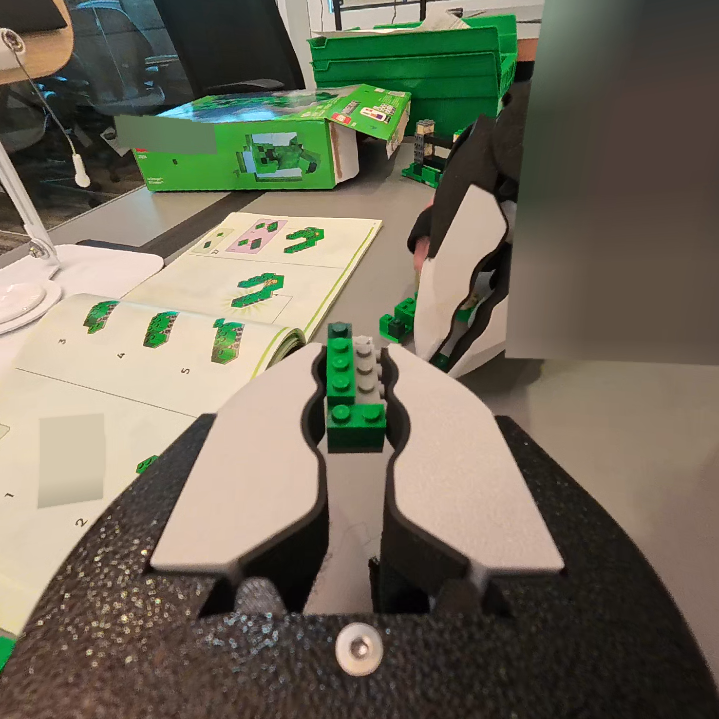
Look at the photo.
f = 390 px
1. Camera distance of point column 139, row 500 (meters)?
Around 0.071 m.
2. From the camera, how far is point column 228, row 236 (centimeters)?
Around 41.1 cm.
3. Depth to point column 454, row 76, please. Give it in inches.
Around 22.7 in.
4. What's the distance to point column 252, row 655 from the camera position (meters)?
Around 0.047 m.
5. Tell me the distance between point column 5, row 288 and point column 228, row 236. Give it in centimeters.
Around 19.6 cm.
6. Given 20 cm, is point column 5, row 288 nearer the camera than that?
Nope.
